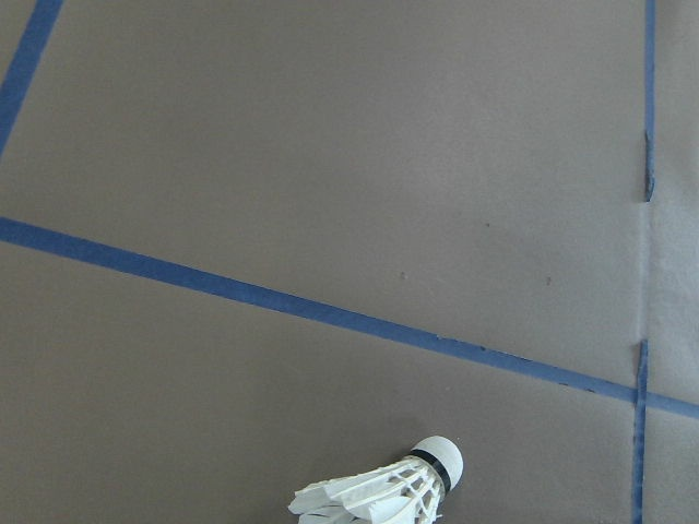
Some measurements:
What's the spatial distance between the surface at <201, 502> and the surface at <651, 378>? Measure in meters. I'd say 0.310 meters.
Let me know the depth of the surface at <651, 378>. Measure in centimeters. I'd estimate 36.3 centimeters.
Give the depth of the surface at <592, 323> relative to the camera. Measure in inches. Approximately 13.8 inches.
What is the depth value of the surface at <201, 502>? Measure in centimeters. Roughly 23.6 centimeters.
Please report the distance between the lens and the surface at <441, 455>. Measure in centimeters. Around 27.3 centimeters.
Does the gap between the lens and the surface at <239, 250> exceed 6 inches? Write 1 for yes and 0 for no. 1
